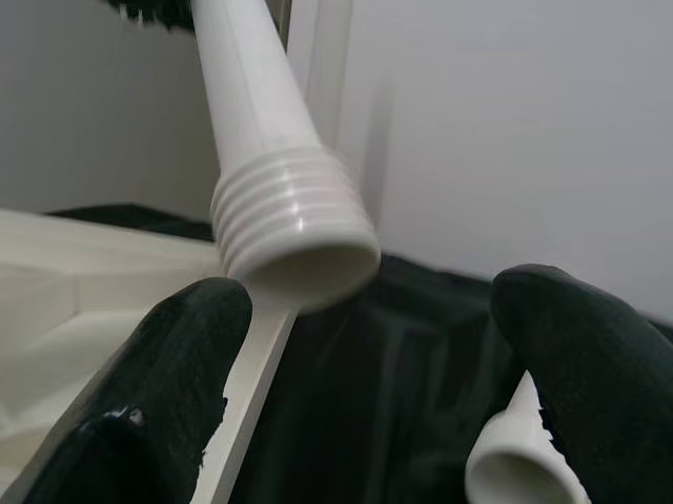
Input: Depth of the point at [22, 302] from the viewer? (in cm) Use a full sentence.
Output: From the viewpoint of this photo, the point at [22, 302] is 26.2 cm away.
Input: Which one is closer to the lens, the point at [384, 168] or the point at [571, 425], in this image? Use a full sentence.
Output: Checking the point at [384, 168] against the point at [571, 425], the one with less depth is the point at [571, 425].
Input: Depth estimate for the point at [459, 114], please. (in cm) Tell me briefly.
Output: The point at [459, 114] sits 47.7 cm from the camera.
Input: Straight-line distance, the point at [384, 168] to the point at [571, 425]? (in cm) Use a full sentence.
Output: Taking depth into account, the point at [384, 168] and the point at [571, 425] are 45.6 cm apart.
